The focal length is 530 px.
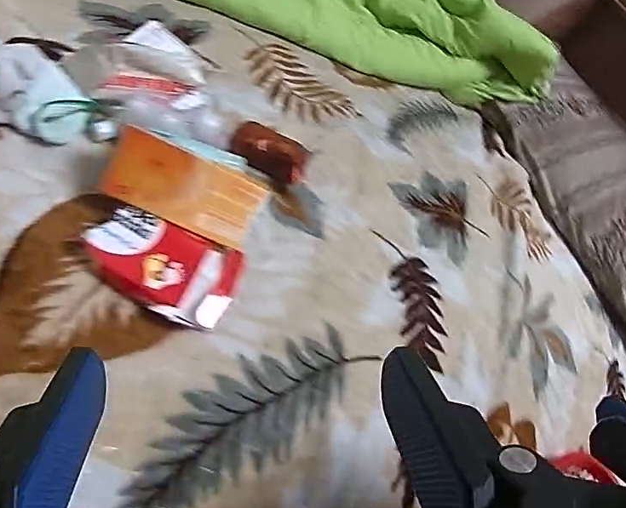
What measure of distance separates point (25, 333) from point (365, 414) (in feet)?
0.741

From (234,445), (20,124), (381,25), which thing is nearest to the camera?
(234,445)

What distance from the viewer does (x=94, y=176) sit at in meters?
0.341

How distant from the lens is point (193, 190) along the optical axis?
12.84 inches

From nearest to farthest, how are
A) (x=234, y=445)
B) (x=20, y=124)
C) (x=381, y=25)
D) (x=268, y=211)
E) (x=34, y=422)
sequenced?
(x=34, y=422), (x=234, y=445), (x=20, y=124), (x=268, y=211), (x=381, y=25)

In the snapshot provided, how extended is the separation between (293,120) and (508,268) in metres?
0.297

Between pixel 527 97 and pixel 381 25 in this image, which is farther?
pixel 527 97

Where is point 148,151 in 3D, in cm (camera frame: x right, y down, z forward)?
(-10.2, -6.4, 31.1)

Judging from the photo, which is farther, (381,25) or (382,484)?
(381,25)

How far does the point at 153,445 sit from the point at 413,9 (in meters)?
0.727

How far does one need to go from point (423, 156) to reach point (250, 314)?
0.391 meters

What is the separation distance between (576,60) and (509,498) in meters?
1.174

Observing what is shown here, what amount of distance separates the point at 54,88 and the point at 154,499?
0.287 metres

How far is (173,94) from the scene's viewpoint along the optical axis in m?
0.375

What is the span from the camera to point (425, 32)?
756 millimetres

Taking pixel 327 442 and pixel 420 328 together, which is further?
pixel 420 328

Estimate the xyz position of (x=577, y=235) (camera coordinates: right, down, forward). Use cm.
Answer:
(41.0, -2.3, 73.4)

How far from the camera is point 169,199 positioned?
321 millimetres

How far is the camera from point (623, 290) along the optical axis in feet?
2.211

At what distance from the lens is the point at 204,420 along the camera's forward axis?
0.280 meters

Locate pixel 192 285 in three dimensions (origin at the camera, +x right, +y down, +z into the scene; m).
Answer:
(-0.072, 0.019, 0.306)

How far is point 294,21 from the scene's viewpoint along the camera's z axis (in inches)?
24.38

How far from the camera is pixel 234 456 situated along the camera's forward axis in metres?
0.282
